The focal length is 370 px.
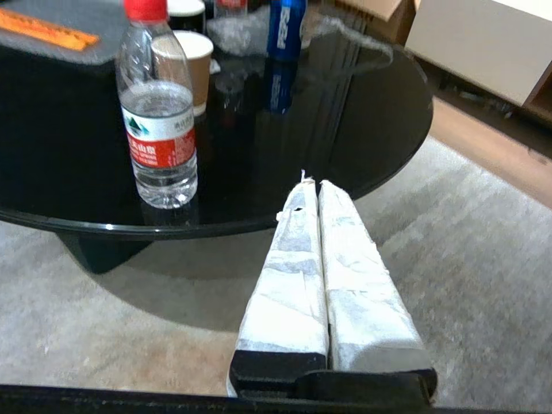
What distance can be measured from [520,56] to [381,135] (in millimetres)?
1255

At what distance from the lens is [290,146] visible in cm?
51.4

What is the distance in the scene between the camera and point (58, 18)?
722 millimetres

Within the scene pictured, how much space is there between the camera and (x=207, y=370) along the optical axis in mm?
711

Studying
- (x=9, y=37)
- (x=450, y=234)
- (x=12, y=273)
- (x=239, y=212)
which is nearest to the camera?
(x=239, y=212)

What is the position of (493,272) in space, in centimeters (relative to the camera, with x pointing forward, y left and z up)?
(97.5, -57.7, -17.4)

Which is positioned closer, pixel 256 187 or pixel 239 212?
pixel 239 212

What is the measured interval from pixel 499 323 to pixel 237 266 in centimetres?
63.4

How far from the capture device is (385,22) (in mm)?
1820

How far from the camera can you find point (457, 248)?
1.022m

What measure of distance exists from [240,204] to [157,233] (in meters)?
0.094

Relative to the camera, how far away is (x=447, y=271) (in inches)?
37.61

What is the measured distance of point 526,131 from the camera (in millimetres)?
1548

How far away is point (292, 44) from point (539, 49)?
1.190 meters

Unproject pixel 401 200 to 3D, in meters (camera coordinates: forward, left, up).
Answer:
(1.139, -0.385, 0.019)

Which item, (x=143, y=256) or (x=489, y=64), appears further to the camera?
(x=489, y=64)

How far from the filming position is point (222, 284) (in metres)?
0.846

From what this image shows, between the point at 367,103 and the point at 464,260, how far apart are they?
599 millimetres

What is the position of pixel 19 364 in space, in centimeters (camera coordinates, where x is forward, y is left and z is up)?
(67.6, 46.7, -28.7)

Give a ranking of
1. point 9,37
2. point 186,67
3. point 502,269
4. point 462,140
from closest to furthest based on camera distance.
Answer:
1. point 186,67
2. point 9,37
3. point 502,269
4. point 462,140

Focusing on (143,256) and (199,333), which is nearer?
(199,333)

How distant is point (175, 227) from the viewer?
0.385 m

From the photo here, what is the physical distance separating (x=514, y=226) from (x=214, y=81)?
99.8 centimetres
